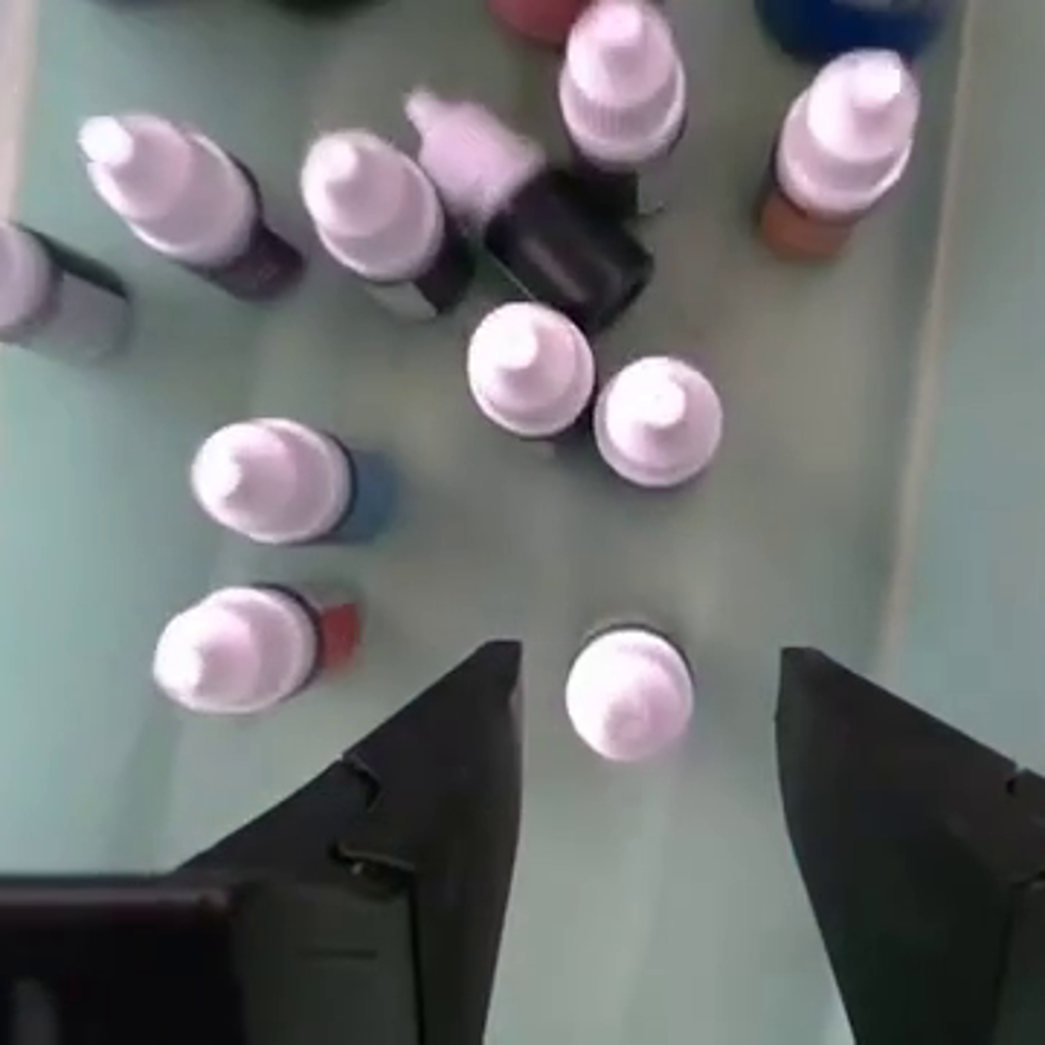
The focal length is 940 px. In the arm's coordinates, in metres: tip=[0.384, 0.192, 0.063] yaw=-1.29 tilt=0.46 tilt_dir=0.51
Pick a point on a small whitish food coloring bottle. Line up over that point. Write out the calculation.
Small whitish food coloring bottle: pixel (622, 71)
Where the gripper would land: (671, 685)
Error right in the picture ≈ -0.005 m
Error up in the picture ≈ 0.081 m
Picture right, in the arm's axes = (cos(yaw), sin(yaw)) = (cos(-1.29), sin(-1.29)) = (0.277, -0.961)
Picture up, in the arm's axes = (-sin(yaw), cos(yaw)) = (0.961, 0.277)
Move = error right · picture right + error up · picture up = -0.005 · (0.277, -0.961) + 0.081 · (0.961, 0.277) = (0.076, 0.027) m
Goal = tip + move = (0.384, 0.192) + (0.076, 0.027) = (0.460, 0.219) m
Length of the move = √(0.076² + 0.027²) = 0.081 m
Lined up to begin with (within 0.02 m)? 0.081 ≥ 0.02, so no
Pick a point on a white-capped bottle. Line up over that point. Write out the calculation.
White-capped bottle: pixel (663, 407)
Where the gripper would land: (671, 685)
Error right in the picture ≈ 0.000 m
Error up in the picture ≈ 0.035 m
Picture right, in the arm's axes = (cos(yaw), sin(yaw)) = (cos(-1.29), sin(-1.29)) = (0.277, -0.961)
Picture up, in the arm's axes = (-sin(yaw), cos(yaw)) = (0.961, 0.277)
Move = error right · picture right + error up · picture up = 0.000 · (0.277, -0.961) + 0.035 · (0.961, 0.277) = (0.034, 0.010) m
Goal = tip + move = (0.384, 0.192) + (0.034, 0.010) = (0.418, 0.202) m
Length of the move = √(0.034² + 0.010²) = 0.035 m
Lined up to begin with (within 0.02 m)? 0.035 ≥ 0.02, so no
